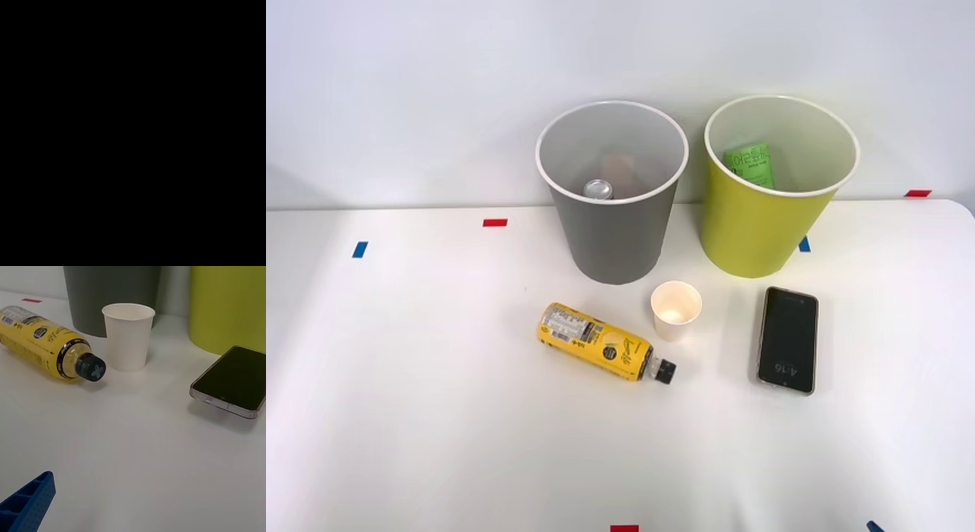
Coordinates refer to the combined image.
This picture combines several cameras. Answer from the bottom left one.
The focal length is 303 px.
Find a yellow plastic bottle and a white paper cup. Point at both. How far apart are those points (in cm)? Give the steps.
Yellow plastic bottle: pixel (42, 342), depth ~ 37.8 cm
White paper cup: pixel (129, 335), depth ~ 39.9 cm
Difference in the image plane ~ 10.7 cm
Depth difference = 39.9 - 37.8 = 2.1 cm
Straight-line distance = sqrt(difference in the image plane**2 + depth difference**2) = sqrt(10.7**2 + 2.1**2) = 10.9 cm
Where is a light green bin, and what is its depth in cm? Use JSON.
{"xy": [248, 270], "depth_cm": 42.9}
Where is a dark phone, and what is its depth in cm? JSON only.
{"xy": [240, 381], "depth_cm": 35.7}
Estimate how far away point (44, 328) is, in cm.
38.9
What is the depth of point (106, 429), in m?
0.32
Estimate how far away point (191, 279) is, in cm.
50.8
